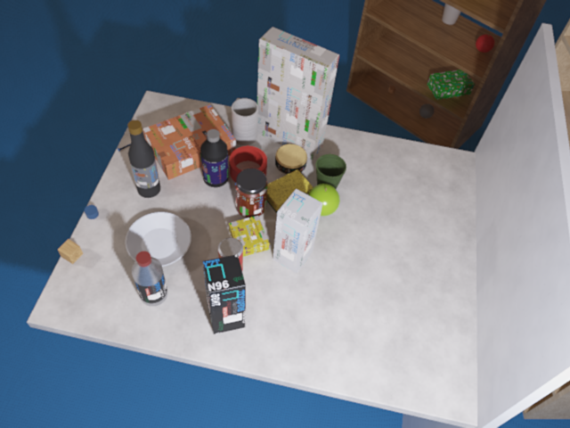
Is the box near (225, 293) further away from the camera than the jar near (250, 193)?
No
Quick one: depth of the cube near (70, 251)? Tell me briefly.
Looks like 1.21m.
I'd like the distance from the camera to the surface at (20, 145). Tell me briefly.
The surface at (20, 145) sits about 2.29m away.
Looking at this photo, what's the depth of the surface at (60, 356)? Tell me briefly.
The depth is 1.78m.
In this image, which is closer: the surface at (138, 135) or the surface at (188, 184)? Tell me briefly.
The nearer one is the surface at (138, 135).
